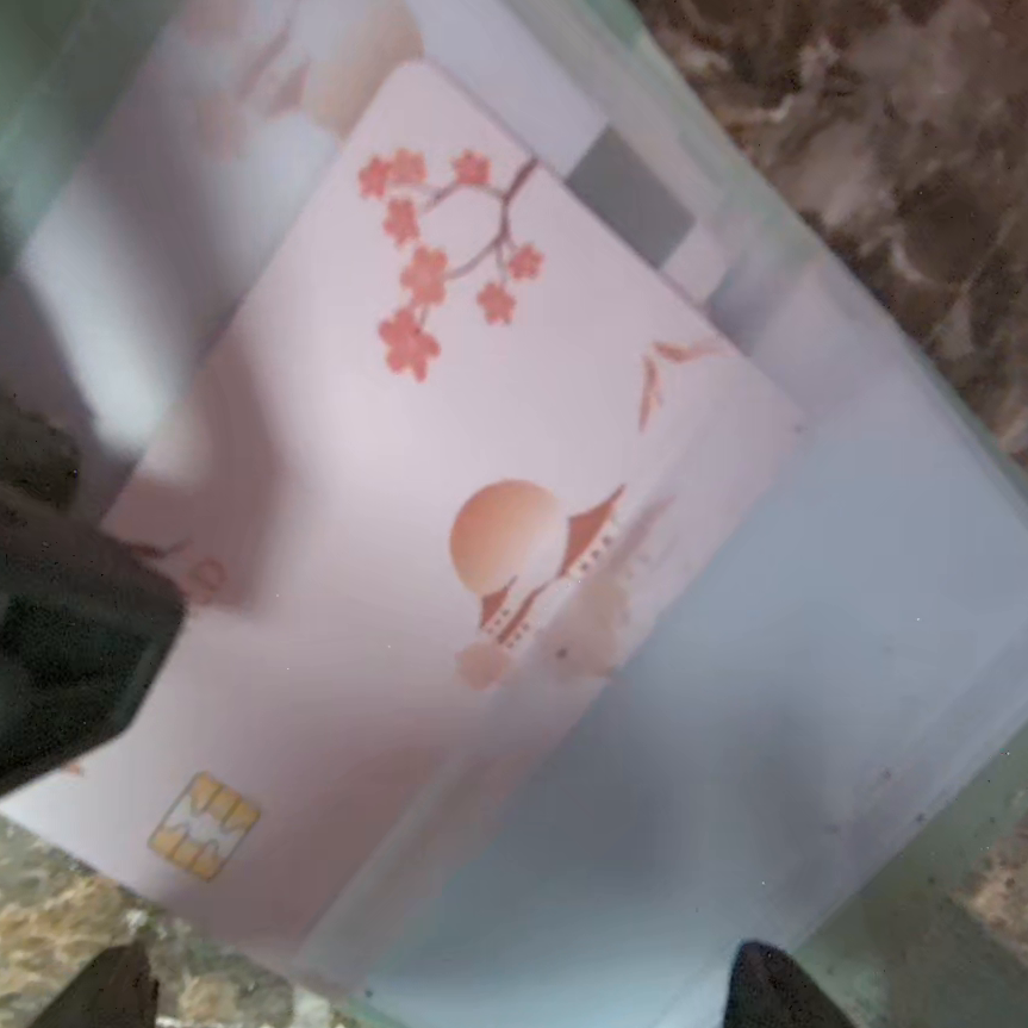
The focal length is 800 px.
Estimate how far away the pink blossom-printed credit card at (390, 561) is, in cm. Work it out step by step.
True span ~ 8.6 cm
Opposite edges: (163, 903), (609, 233)
Span in the image = sqrt((609 - 163)**2 + (903 - 233)**2) = 805 px
Depth = focal length * true span / span in the image = 800 * 8.6 / 805 = 8.5 cm
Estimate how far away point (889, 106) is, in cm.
8.9
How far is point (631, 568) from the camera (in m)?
0.092
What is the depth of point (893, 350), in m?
0.091
